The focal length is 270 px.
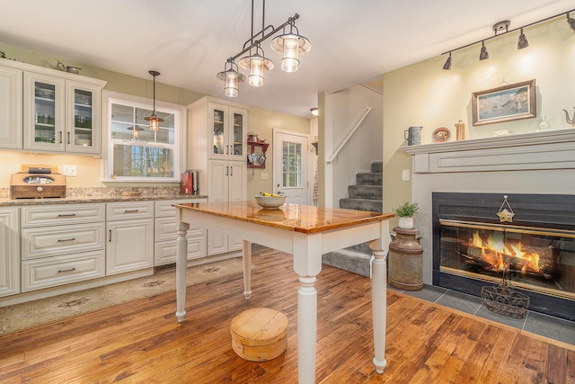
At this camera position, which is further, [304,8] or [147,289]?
[147,289]

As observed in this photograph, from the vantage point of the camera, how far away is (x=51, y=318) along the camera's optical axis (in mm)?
2189

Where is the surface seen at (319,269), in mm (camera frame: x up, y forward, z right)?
(-347, 1203, 143)

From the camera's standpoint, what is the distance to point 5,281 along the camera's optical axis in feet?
7.84

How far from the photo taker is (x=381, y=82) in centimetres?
447

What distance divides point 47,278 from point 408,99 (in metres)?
4.26

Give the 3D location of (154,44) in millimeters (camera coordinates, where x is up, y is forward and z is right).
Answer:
(1483, 2699, -1342)

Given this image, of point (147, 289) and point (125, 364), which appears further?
point (147, 289)

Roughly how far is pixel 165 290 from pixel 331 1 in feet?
9.97

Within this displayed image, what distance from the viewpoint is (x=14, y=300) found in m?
2.46

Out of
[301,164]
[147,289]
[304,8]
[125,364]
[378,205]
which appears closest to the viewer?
[125,364]

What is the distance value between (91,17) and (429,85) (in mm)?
3355

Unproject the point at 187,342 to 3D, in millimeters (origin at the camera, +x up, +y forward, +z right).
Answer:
(-1046, 1870, -698)

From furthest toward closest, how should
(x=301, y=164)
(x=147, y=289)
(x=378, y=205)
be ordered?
(x=301, y=164)
(x=378, y=205)
(x=147, y=289)

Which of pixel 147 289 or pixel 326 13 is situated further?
pixel 147 289

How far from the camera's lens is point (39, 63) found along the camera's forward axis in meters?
2.89

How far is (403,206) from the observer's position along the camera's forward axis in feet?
10.1

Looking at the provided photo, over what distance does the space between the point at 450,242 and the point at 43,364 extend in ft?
11.5

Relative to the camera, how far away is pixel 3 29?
7.98 ft

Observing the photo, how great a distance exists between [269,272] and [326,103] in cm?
259

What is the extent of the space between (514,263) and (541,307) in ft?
1.27

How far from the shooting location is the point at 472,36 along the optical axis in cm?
254

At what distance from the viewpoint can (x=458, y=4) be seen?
2.09 metres
